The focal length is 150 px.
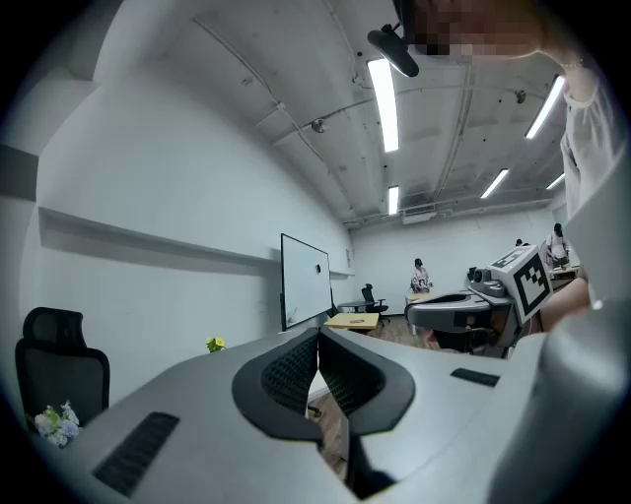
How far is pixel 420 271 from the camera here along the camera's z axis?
3535 mm

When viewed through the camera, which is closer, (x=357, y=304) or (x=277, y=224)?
(x=277, y=224)

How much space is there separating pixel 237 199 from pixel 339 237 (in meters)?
3.248

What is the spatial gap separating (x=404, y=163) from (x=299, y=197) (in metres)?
2.466

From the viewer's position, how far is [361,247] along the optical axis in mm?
5348

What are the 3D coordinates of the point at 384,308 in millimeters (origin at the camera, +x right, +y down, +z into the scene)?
(1934, 1588, 3850)

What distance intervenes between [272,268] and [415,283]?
3.549 meters

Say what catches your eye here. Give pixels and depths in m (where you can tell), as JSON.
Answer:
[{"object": "whiteboard", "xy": [306, 280], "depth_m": 1.718}, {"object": "ceiling lights", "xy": [384, 99]}]

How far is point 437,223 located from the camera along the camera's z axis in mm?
4297

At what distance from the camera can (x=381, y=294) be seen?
4.767 m

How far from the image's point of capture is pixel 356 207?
4207 millimetres

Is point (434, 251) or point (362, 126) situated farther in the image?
point (434, 251)

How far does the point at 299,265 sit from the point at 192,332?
115.9 centimetres

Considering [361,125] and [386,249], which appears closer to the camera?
[361,125]

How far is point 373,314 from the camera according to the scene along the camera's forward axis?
2.059 m

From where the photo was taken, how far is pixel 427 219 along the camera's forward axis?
4256mm

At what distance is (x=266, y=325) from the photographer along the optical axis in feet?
4.677

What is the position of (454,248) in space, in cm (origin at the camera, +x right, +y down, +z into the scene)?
(464.5, -14.3, 392.9)
